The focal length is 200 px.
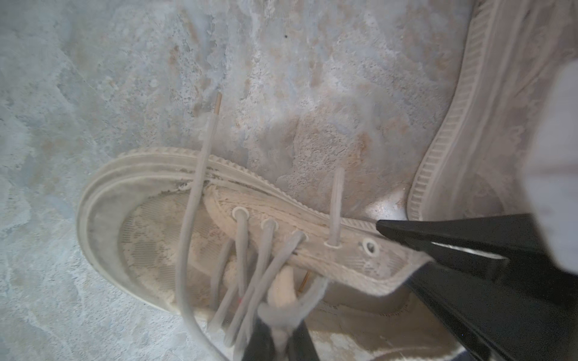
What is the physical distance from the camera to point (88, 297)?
166mm

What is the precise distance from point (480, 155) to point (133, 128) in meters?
0.233

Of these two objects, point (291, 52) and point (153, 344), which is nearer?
point (291, 52)

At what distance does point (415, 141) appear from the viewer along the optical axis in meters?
0.160

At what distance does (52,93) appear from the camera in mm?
131

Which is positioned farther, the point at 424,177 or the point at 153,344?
the point at 153,344

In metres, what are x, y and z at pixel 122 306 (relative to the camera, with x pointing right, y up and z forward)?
(-0.134, -0.093, 0.171)

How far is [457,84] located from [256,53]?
15.1 centimetres

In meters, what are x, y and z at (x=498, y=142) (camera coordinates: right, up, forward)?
(0.134, 0.027, 0.124)

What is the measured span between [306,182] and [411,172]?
0.288 feet

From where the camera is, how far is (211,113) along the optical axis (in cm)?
14.3

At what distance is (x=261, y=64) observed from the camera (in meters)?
0.139

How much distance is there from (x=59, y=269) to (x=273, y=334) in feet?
0.639

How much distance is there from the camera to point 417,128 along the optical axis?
157 mm

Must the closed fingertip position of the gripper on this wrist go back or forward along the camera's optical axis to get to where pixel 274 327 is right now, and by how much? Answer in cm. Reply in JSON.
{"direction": "back", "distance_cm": 2.4}

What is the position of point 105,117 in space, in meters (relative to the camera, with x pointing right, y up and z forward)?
(-0.119, 0.046, 0.137)

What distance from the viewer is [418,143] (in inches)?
6.30

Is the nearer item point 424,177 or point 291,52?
point 291,52

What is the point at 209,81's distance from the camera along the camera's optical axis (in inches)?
5.44

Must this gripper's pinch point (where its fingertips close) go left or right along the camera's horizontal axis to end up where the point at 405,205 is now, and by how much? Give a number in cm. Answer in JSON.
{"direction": "right", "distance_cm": 10.8}

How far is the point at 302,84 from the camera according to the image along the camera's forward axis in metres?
0.144

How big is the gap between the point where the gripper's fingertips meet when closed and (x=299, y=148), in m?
0.100

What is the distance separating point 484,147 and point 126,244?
0.781 ft

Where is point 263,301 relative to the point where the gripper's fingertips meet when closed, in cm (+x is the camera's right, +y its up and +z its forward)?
(-0.7, 0.5, -0.8)

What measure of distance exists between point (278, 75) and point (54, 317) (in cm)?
25.7
